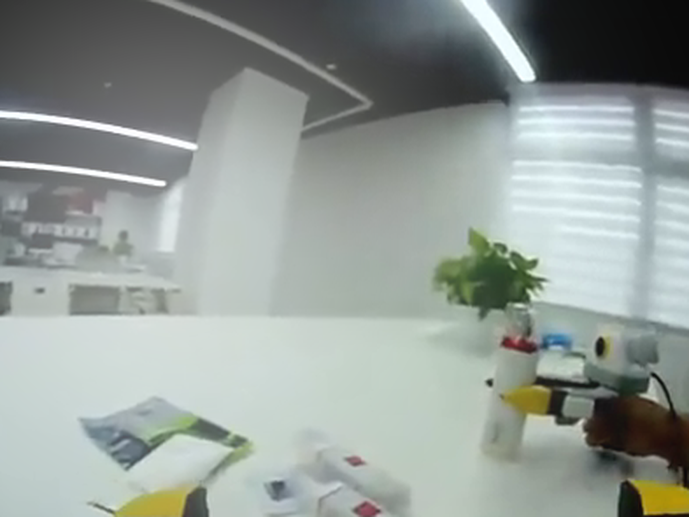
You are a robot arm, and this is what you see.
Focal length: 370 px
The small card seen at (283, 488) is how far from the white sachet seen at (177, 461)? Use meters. 0.09
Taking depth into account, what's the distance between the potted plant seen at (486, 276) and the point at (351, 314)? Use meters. 2.39
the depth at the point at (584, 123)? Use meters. 2.22
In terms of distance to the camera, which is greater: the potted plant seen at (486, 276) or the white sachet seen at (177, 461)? potted plant
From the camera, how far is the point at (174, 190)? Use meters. 5.38
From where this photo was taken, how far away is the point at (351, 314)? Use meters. 3.38
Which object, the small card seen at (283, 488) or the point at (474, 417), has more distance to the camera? point at (474, 417)
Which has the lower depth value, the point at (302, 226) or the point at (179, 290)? point at (179, 290)
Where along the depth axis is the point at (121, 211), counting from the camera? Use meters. 5.14
